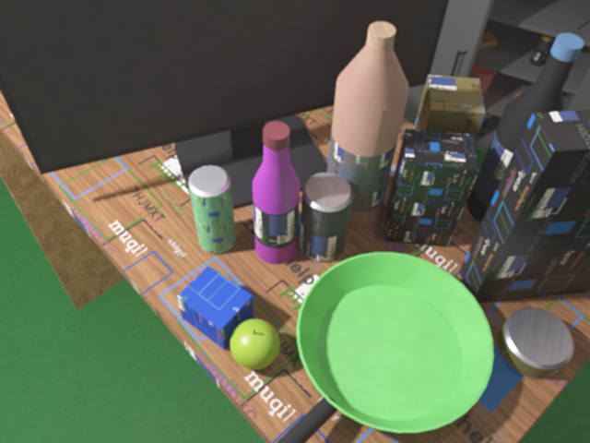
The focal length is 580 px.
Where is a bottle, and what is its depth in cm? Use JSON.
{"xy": [368, 123], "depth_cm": 69.4}
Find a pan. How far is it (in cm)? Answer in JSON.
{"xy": [391, 345], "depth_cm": 74.6}
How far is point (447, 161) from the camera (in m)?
0.72
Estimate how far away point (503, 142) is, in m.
0.76
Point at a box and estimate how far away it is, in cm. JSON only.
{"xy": [430, 186], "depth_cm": 74.6}
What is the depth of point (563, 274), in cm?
75.4
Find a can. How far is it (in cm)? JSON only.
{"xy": [213, 209], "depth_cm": 74.4}
